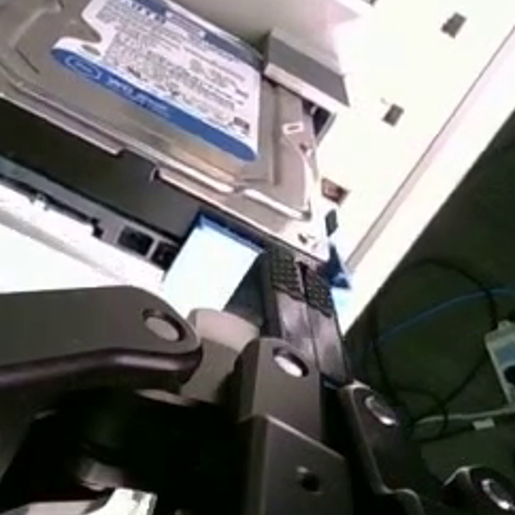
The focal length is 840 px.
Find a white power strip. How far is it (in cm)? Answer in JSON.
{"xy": [511, 345], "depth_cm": 135.3}
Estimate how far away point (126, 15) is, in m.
0.26
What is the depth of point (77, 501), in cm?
10.8
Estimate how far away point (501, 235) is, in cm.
126.0
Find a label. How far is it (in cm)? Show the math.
Position in the image: (160, 58)
Opposite edges: (84, 18), (259, 111)
Span in the image = √((259 − 84)² + (111 − 18)²) = 198 px
True span ≈ 5.7 cm
Depth = focal length × true span ÷ span in the image = 840 × 5.7 ÷ 198 = 24.2 cm
